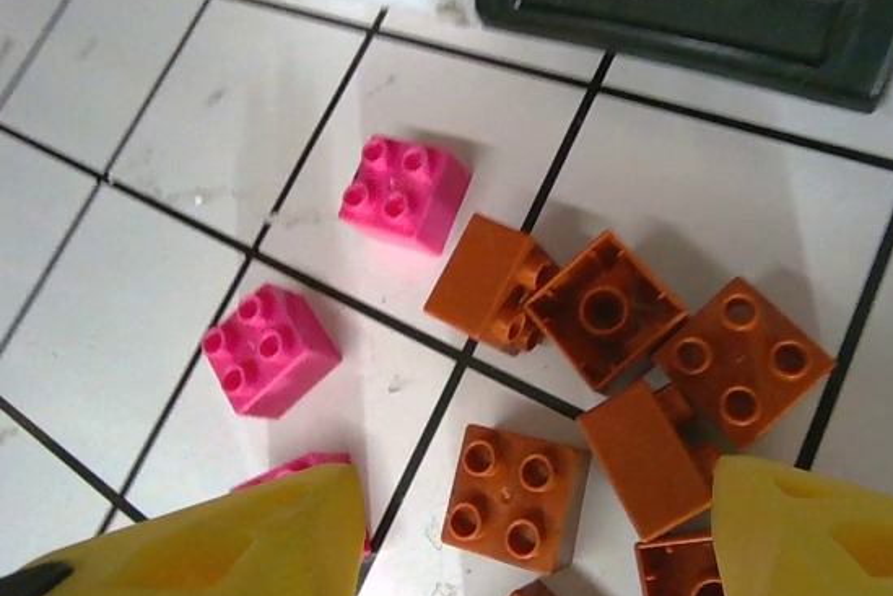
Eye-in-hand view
Which direction should the orange lego near (518, 487) be nudged, right or left, to bring it sideways toward the pink lego near (269, 352) in the picture? -> Left
Someone sees this photo reflected in a mirror. Which half, right or left, should they look at to find the pink lego near (269, 352)? -> Right
Rotating the picture 90 degrees counterclockwise, which would sit farther right, the pink lego near (269, 352) or the orange lego near (518, 487)? -> The orange lego
